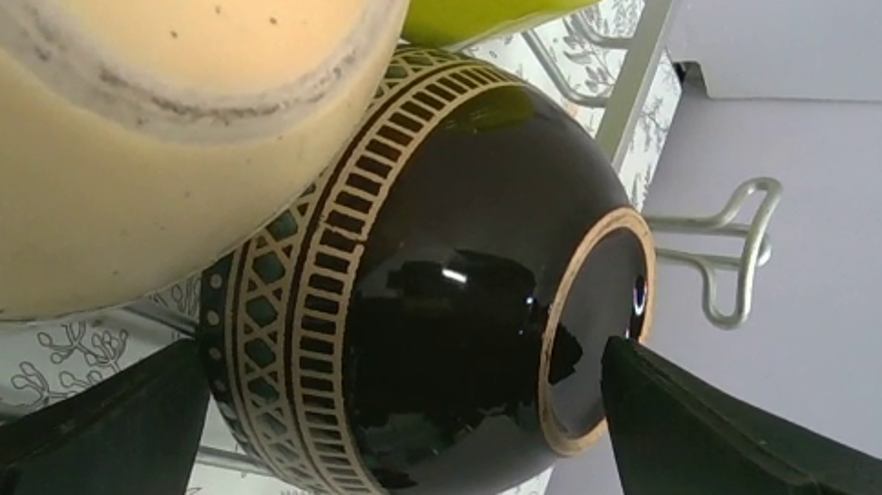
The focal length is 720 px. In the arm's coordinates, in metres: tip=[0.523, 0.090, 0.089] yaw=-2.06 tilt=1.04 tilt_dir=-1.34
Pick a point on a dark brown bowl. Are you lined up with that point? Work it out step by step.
Dark brown bowl: at (402, 337)
Where the gripper would land if it went straight down: (403, 354)
Gap right in the picture ≈ -0.016 m
Gap up in the picture ≈ 0.013 m
Picture right, in the arm's axes = (cos(yaw), sin(yaw)) = (cos(-2.06), sin(-2.06)) = (-0.470, -0.883)
Picture up, in the arm's axes = (-sin(yaw), cos(yaw)) = (0.883, -0.470)
Move = gap right · picture right + gap up · picture up = -0.016 · (-0.470, -0.883) + 0.013 · (0.883, -0.470) = (0.019, 0.008) m
Goal = tip + move = (0.523, 0.090) + (0.019, 0.008) = (0.542, 0.098) m
Distance to move = √(0.019² + 0.008²) = 0.021 m
Lined up (within 0.02 m)? 0.021 ≥ 0.02, so no
